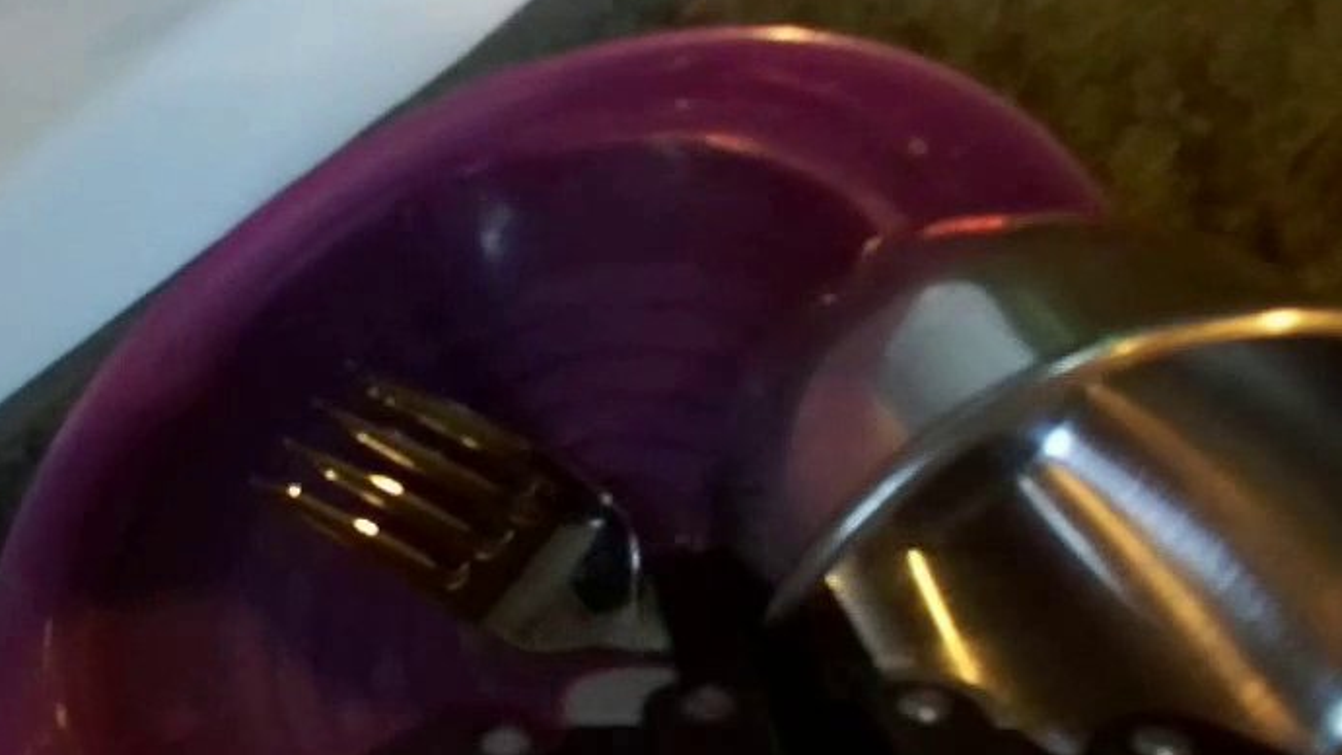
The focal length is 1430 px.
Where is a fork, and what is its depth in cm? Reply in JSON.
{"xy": [477, 524], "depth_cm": 19.2}
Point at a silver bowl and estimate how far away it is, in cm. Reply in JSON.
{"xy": [1158, 499], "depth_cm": 18.8}
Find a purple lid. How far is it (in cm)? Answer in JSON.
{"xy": [652, 263], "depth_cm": 20.5}
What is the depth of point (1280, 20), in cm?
22.6
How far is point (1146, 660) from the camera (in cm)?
18.8
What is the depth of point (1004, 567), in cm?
19.7
